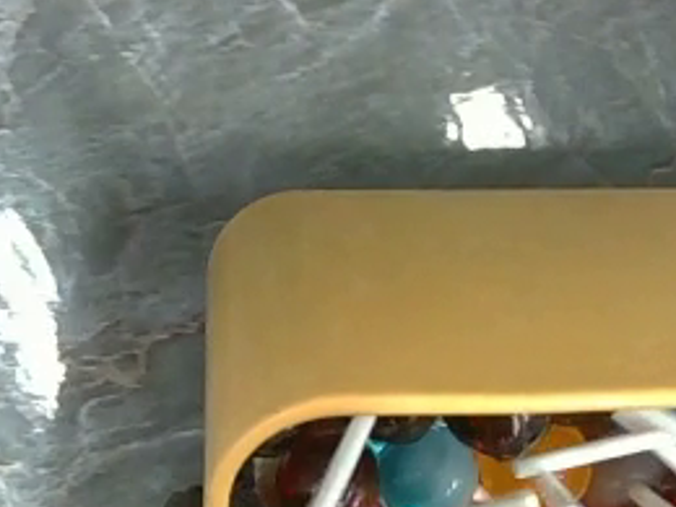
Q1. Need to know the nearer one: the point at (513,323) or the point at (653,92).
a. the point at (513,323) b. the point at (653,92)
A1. a

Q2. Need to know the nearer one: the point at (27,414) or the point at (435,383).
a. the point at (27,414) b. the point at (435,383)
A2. b

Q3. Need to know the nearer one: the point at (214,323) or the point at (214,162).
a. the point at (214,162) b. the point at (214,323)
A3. b

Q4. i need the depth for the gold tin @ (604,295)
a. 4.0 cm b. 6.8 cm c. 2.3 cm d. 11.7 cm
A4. d

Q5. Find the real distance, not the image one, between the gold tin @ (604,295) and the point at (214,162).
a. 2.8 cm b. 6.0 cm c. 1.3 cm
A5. b

